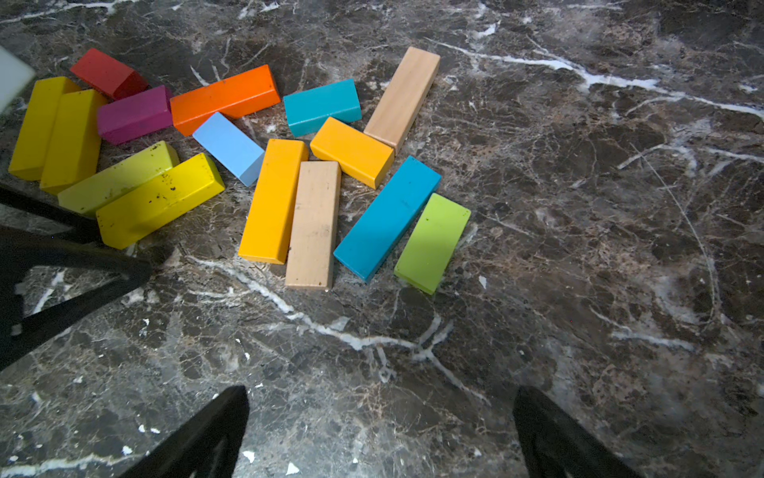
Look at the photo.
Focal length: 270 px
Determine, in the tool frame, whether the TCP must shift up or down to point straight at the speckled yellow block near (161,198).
Up
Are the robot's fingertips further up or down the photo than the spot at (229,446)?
Up
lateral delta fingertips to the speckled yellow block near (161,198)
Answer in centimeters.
Left 16.7 centimeters
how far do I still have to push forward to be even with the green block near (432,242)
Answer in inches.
Roughly 4.0 inches
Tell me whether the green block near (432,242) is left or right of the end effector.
Right
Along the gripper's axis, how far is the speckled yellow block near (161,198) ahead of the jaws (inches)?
Roughly 5.3 inches
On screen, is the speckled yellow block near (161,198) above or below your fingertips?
Above
